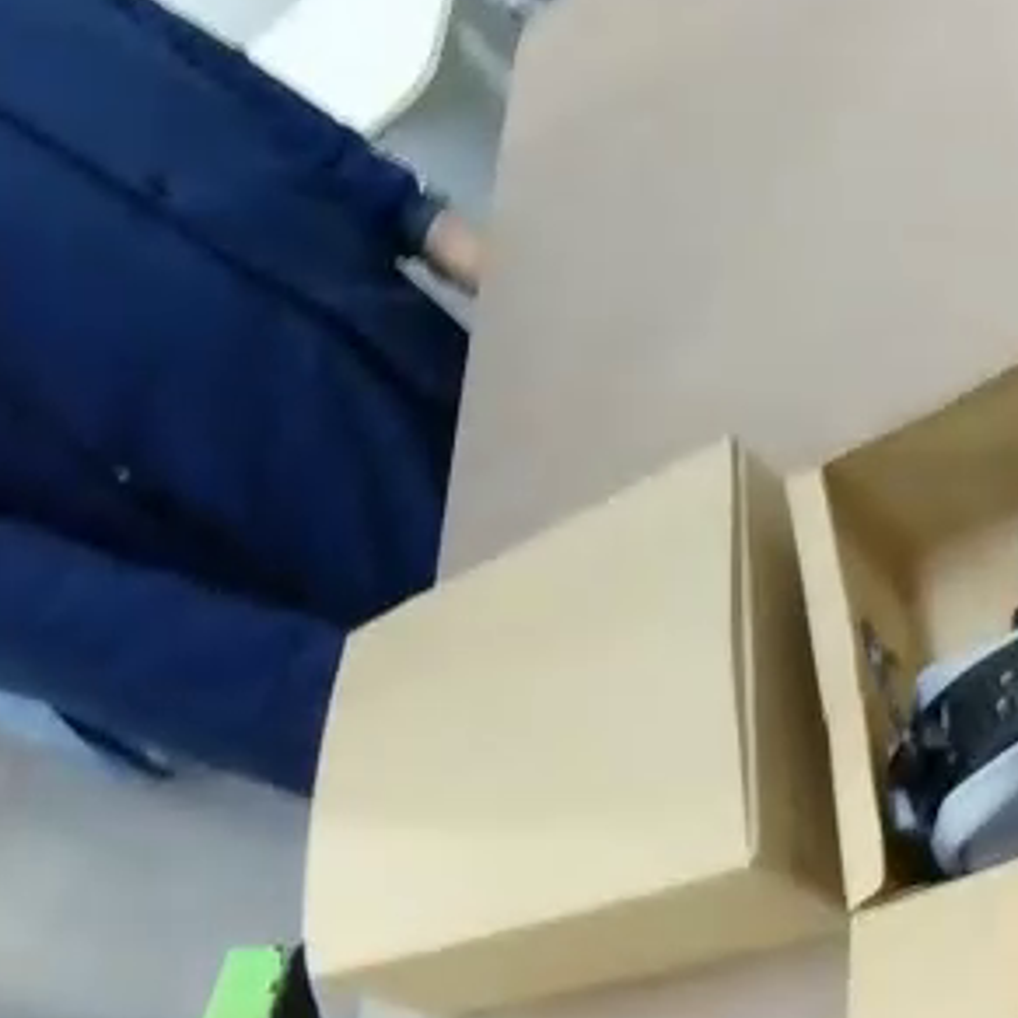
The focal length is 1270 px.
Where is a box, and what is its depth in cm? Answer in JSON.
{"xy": [575, 753], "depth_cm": 48.0}
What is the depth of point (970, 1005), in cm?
33.3
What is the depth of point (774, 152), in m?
0.727
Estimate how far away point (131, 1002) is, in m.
2.067
